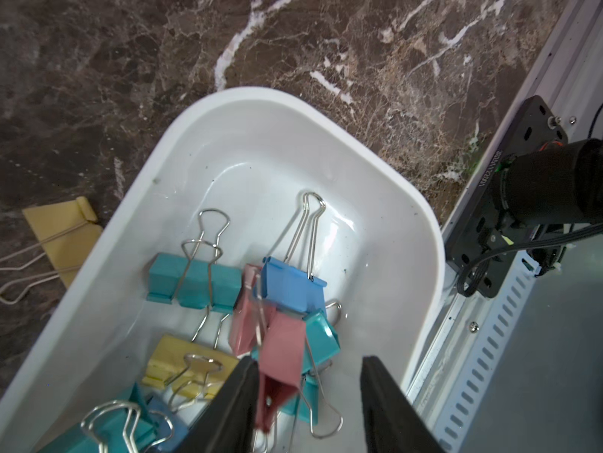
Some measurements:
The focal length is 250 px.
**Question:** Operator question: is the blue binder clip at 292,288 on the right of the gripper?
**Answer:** No

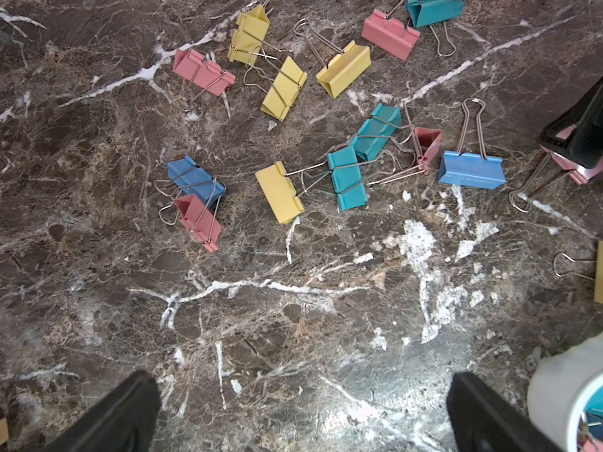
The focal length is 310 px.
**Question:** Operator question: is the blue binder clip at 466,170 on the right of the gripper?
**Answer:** Yes

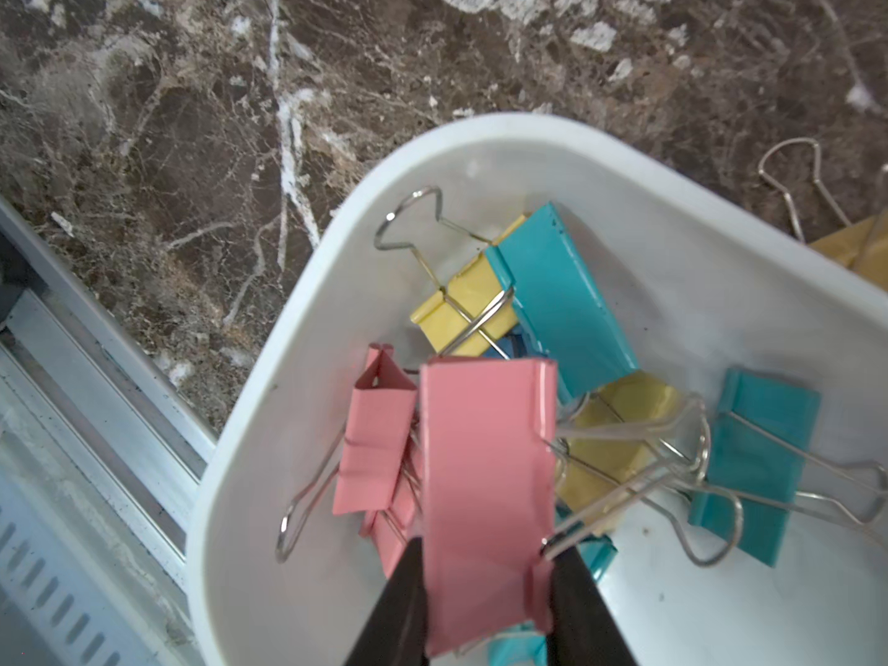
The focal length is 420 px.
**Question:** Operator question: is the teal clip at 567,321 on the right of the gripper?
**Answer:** Yes

